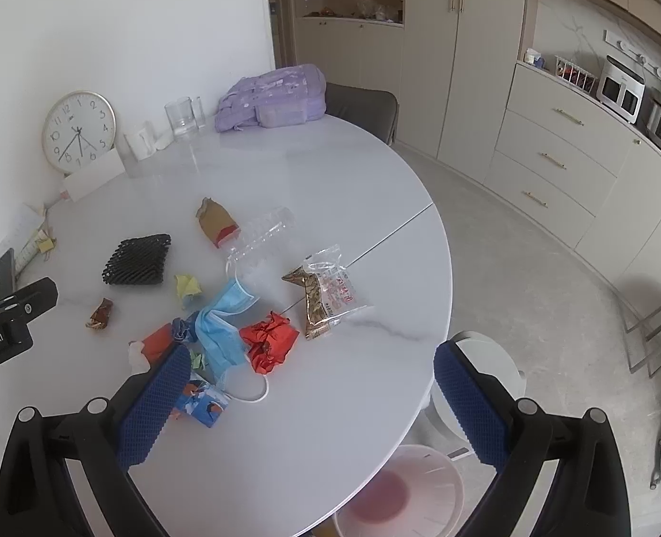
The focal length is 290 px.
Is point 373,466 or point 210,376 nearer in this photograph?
point 373,466

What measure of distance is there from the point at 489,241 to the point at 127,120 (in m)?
1.797

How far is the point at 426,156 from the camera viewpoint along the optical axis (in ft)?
6.679

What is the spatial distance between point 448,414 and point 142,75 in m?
1.251

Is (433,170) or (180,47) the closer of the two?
(180,47)

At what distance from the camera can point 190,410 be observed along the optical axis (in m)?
0.288

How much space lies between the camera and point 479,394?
0.250 ft

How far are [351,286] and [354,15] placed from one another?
251.9 centimetres

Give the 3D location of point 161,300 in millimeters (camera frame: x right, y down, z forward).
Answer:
(-268, 53, 413)

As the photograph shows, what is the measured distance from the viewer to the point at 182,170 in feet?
2.129

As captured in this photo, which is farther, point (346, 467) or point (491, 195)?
point (491, 195)

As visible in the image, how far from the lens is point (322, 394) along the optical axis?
1.105 feet

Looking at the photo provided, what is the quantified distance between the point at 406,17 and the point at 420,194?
1712 millimetres

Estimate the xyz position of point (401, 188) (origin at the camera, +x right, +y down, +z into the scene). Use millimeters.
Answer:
(149, -166, 585)

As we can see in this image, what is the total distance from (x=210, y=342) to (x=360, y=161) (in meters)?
0.509

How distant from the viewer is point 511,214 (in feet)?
5.494

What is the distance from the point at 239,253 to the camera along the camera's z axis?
18.62 inches

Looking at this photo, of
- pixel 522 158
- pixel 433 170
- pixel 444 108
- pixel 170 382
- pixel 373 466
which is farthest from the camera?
pixel 433 170

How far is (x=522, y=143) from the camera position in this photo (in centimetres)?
136.9

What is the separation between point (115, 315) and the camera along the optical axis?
39.0 cm

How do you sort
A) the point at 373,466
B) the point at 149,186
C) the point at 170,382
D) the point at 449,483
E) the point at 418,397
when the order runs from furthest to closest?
the point at 149,186, the point at 449,483, the point at 418,397, the point at 373,466, the point at 170,382

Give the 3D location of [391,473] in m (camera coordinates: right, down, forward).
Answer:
(0.155, 0.492, 0.570)

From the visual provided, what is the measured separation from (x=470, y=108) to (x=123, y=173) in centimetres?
186.5
